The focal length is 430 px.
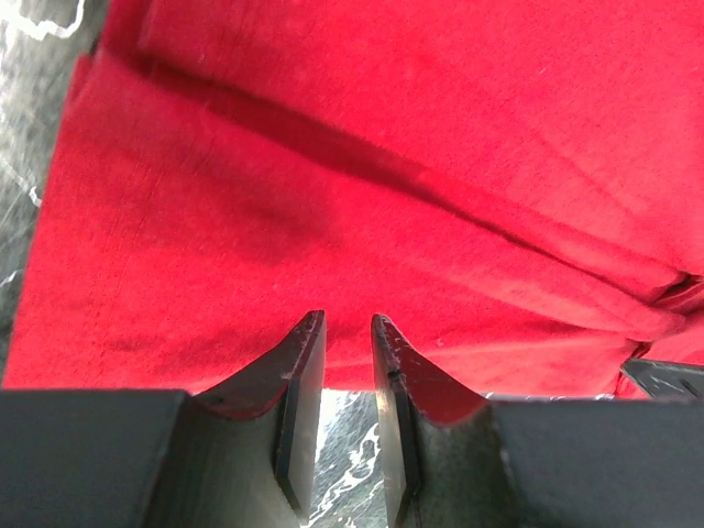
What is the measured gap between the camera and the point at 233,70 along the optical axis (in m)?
0.12

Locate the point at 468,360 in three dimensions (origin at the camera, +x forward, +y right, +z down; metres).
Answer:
(0.249, 0.067, 0.054)

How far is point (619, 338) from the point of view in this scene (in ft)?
1.01

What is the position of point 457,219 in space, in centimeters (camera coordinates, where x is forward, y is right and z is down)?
(18.2, 4.4, -2.1)

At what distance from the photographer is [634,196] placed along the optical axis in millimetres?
224

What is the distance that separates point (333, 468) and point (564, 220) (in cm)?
20.2

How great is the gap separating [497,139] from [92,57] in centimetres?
13.5

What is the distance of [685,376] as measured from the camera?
0.30 m

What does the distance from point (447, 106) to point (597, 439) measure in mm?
136

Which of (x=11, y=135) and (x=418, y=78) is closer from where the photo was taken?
(x=11, y=135)

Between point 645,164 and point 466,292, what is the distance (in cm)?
11.0

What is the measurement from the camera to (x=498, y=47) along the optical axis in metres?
0.14

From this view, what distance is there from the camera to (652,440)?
0.03 metres

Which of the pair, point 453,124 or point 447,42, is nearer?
point 447,42

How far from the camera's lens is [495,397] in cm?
29.0

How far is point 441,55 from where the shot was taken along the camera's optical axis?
136 millimetres

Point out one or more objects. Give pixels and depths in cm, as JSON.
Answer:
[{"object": "red t-shirt", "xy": [330, 165], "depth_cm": 14.3}]

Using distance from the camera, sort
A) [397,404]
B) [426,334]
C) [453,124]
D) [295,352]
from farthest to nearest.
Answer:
[426,334], [453,124], [295,352], [397,404]
